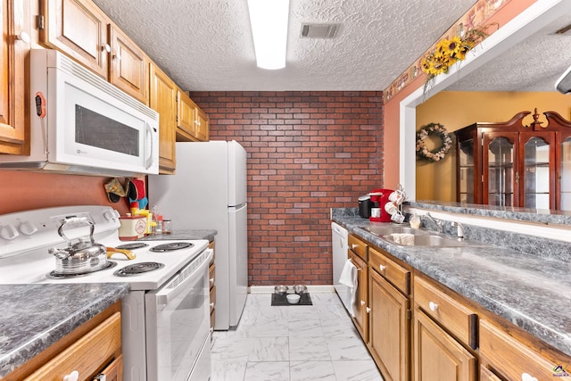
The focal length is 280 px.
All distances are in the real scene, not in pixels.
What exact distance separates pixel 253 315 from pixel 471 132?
303cm

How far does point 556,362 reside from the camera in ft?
2.10

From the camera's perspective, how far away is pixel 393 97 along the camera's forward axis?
10.0 ft

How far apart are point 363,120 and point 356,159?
467 millimetres

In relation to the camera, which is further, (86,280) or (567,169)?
(567,169)

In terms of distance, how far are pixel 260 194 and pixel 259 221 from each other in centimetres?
32

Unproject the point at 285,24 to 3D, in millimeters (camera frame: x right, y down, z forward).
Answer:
(-3, -1081, 1819)

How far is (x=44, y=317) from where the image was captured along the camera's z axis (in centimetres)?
75

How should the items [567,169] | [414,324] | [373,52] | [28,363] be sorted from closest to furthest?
[28,363] < [414,324] < [373,52] < [567,169]

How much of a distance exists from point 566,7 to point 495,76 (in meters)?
2.06

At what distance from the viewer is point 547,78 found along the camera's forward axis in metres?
3.11

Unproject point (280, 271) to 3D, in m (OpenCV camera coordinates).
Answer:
(-0.06, 0.97, 3.32)

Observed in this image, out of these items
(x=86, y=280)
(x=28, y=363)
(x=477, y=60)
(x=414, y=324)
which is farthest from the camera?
(x=477, y=60)

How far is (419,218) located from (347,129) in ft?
4.61

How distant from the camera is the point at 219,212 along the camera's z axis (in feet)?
8.00

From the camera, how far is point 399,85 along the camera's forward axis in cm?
290

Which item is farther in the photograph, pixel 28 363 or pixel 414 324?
pixel 414 324

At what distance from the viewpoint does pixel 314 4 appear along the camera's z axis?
1736 millimetres

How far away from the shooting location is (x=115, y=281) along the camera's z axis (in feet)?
3.49

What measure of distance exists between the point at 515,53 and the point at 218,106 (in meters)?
2.98

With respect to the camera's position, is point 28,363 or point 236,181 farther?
point 236,181

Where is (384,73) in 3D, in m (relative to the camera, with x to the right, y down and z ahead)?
(1.01, -1.18, 2.83)

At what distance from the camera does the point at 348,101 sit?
3.33 metres
